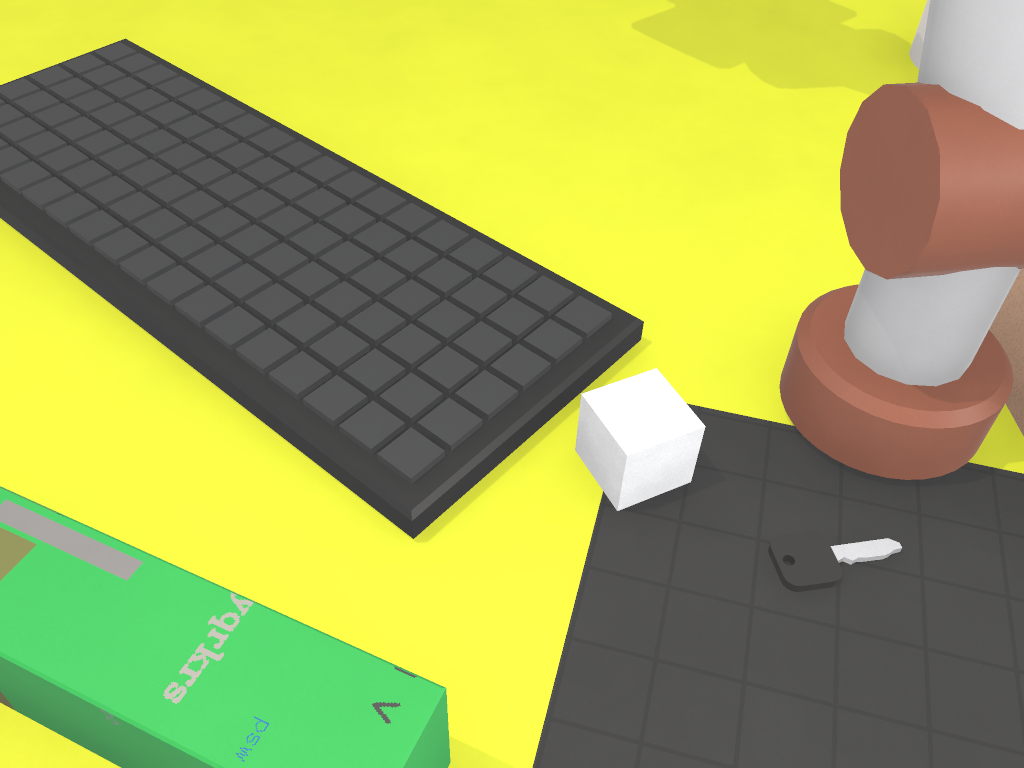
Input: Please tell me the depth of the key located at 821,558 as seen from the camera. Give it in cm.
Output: ~30.1 cm
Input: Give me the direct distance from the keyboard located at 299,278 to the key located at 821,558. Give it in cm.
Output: ~22.3 cm
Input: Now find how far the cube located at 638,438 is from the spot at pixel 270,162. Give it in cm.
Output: ~23.7 cm
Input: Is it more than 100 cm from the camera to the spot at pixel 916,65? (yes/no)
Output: no
